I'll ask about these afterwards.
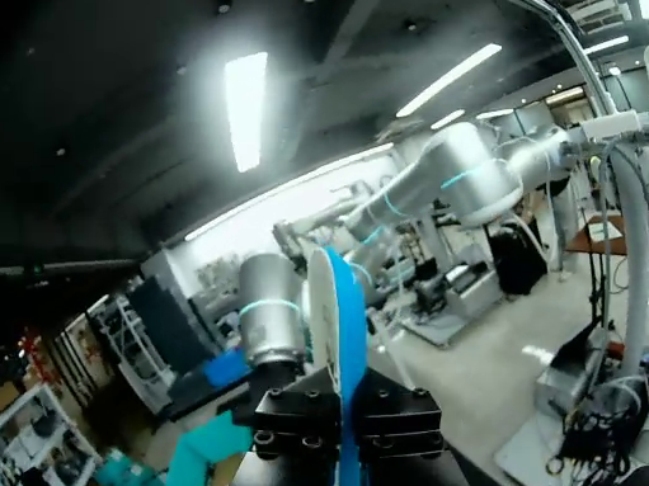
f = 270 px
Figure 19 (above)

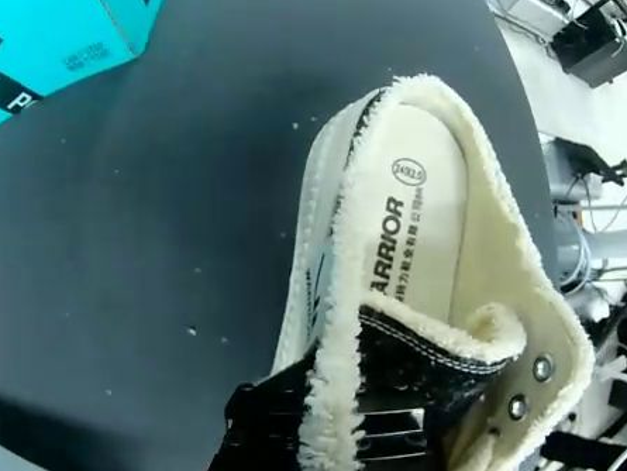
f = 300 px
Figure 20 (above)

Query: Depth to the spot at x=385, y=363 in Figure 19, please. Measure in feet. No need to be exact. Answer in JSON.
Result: {"result_ft": 6}
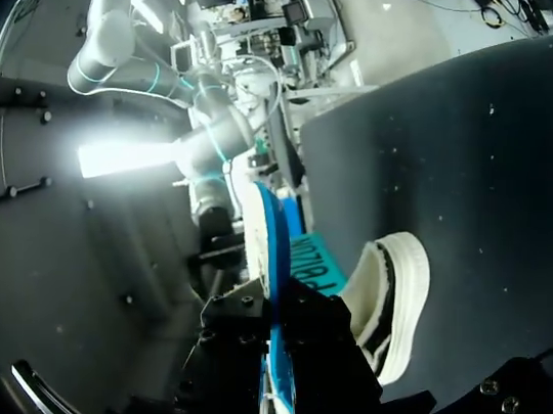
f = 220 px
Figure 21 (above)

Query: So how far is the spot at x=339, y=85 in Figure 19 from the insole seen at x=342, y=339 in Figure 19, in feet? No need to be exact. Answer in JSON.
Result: {"result_ft": 13}
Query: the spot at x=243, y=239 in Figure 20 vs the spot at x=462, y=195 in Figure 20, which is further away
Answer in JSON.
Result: {"result": "spot at x=243, y=239 in Figure 20"}
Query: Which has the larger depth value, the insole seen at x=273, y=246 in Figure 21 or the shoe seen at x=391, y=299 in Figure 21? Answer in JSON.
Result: {"result": "shoe"}
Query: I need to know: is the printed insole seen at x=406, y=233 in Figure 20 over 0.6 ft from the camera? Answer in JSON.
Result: {"result": false}
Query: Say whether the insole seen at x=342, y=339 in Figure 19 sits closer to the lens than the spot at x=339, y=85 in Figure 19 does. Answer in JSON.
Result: {"result": true}
